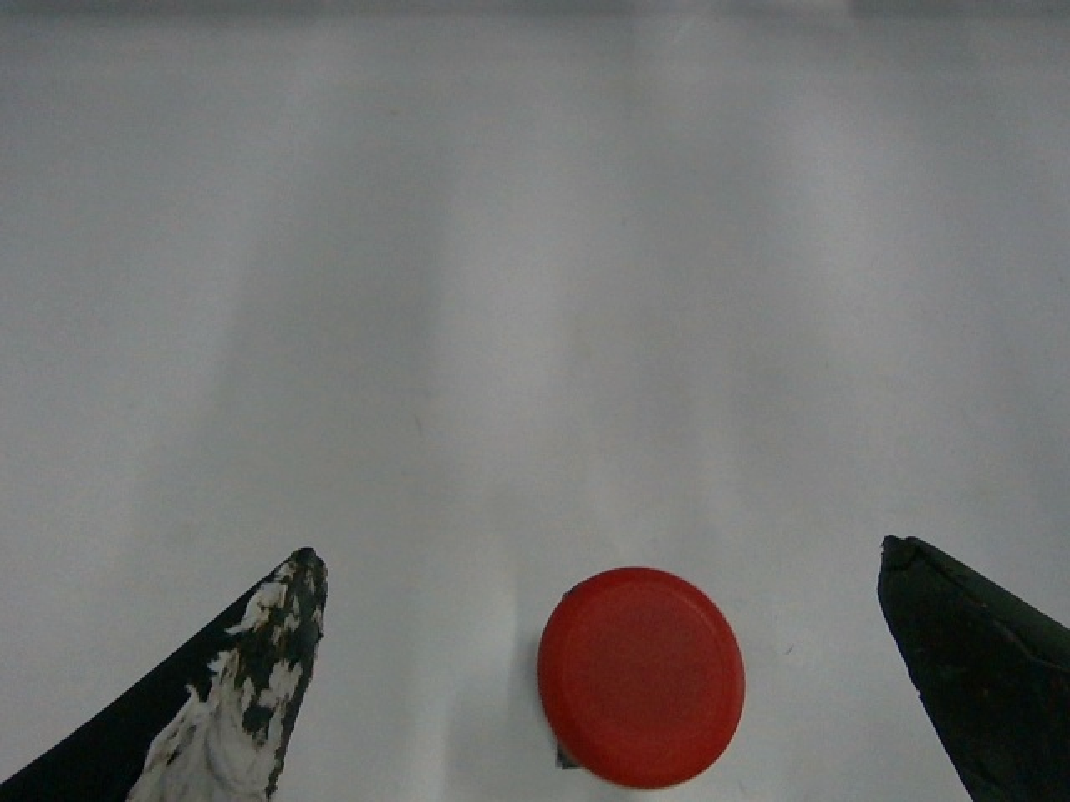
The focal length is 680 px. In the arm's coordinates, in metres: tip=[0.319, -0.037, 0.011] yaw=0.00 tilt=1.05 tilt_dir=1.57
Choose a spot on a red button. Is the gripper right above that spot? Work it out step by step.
Red button: at (641, 675)
Where the gripper would land: (597, 620)
Gap right in the picture ≈ 0.008 m
Gap up in the picture ≈ -0.010 m
Picture right, in the arm's axes = (cos(yaw), sin(yaw)) = (cos(0.00), sin(0.00)) = (1.000, 0.000)
Picture up, in the arm's axes = (-sin(yaw), cos(yaw)) = (0.000, 1.000)
Move = gap right × picture right + gap up × picture up = 0.008 × (1.000, 0.000) + (-0.010) × (0.000, 1.000) = (0.008, -0.010) m
Target = tip + move = (0.319, -0.037) + (0.008, -0.010) = (0.327, -0.047) m
Distance to move = √(0.008² + (-0.010)²) = 0.013 m
Lined up (within 0.02 m)? 0.013 < 0.02, so yes
